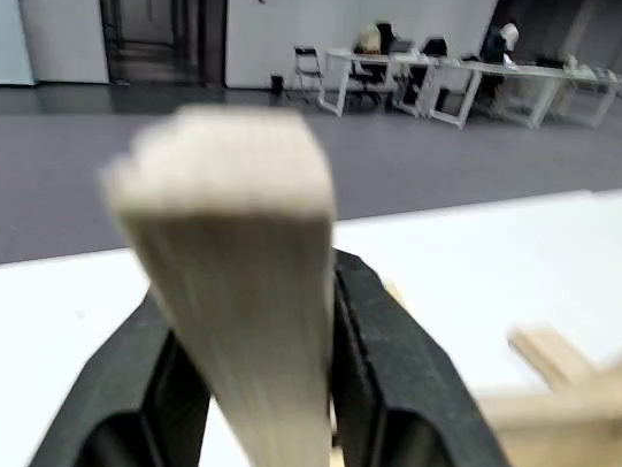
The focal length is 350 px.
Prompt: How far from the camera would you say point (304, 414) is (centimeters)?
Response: 6.6cm

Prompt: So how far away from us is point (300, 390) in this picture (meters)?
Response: 0.063m

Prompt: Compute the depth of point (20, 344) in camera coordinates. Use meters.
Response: 0.232m

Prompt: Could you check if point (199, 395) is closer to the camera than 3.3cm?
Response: No

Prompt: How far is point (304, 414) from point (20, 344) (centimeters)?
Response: 26.8cm

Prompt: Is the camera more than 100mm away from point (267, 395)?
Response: No

